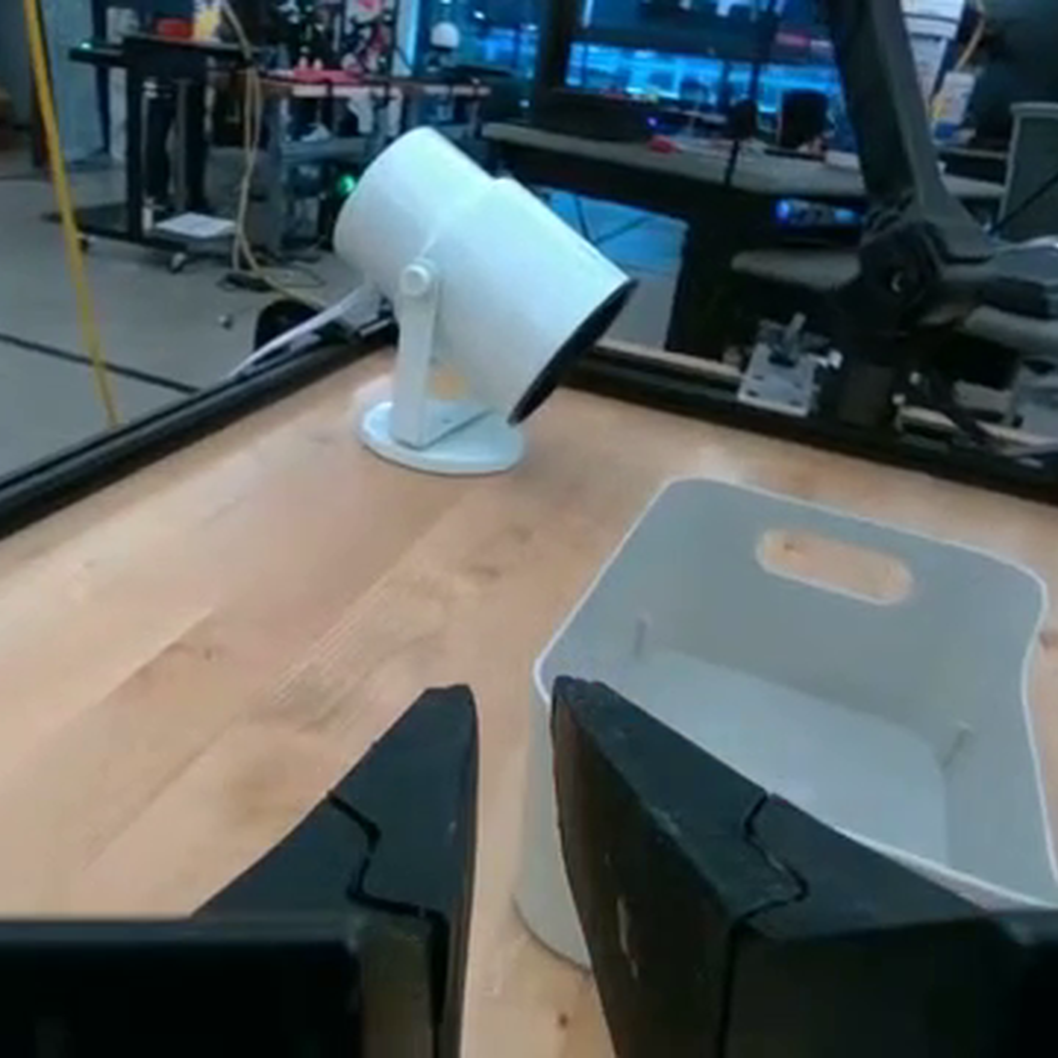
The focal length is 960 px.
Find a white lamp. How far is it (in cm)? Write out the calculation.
Location: (501, 283)
Opposite edges: (362, 433), (526, 192)
Size in the image = √((526 - 362)² + (433 - 192)²) = 292 px
True size ≈ 17.1 cm
Distance = focal length · true size / size in the image = 960 · 17.1 / 292 = 56.2 cm
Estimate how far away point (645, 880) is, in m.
0.074
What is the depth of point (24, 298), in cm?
328.2
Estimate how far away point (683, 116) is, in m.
1.216
